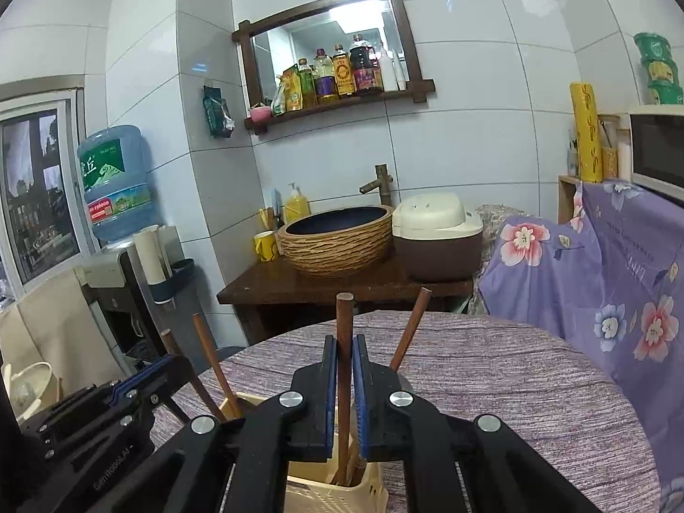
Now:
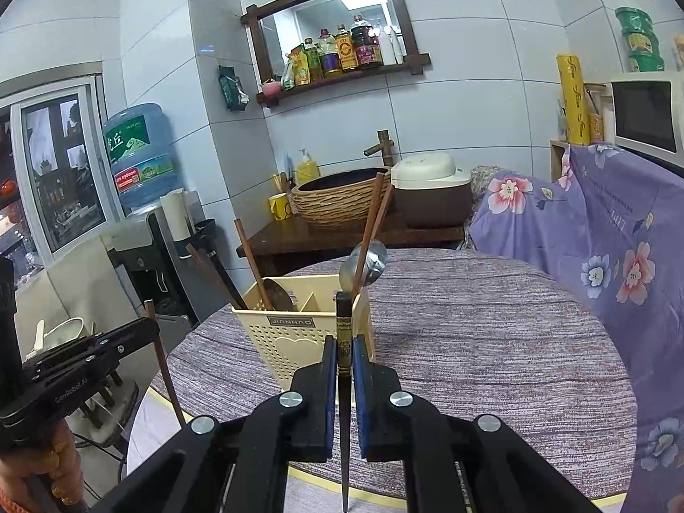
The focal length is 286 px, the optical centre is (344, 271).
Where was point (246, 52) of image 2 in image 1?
[236, 72]
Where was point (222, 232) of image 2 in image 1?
[202, 274]
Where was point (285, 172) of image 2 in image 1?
[273, 207]
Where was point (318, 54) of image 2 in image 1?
[312, 77]
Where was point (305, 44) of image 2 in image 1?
[298, 65]
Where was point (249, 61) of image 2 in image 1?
[238, 82]
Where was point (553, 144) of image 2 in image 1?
[562, 180]
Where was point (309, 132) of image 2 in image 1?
[300, 163]
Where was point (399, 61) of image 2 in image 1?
[401, 87]
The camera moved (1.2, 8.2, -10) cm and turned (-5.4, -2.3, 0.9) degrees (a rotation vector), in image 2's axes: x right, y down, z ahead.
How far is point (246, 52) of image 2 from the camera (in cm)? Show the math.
Match in image 1: (236, 72)
Lens distortion: too large to triangulate
Depth ≈ 99.6 cm
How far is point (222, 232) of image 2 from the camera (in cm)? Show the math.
Match in image 1: (202, 274)
Lens distortion: too large to triangulate
Depth ≈ 107.1 cm
